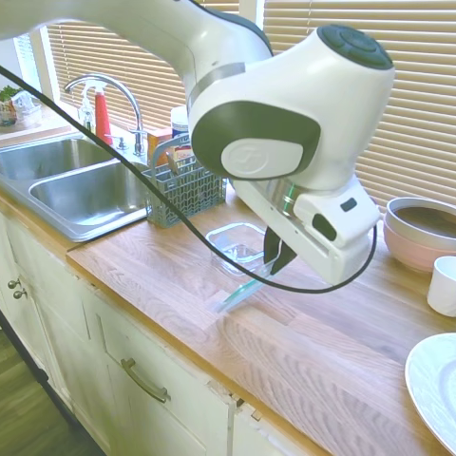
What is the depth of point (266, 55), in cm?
35.5
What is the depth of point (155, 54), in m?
0.375
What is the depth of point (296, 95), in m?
0.302
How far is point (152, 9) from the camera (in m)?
0.335
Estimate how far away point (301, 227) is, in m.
0.449
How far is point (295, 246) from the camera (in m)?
0.470
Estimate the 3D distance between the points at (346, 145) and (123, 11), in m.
0.229
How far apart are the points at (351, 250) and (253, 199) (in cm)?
15.2
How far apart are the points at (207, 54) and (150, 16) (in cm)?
6.0
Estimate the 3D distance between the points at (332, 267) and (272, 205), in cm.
10.5
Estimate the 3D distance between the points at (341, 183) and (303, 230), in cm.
8.7
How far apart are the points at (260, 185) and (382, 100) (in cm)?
19.4
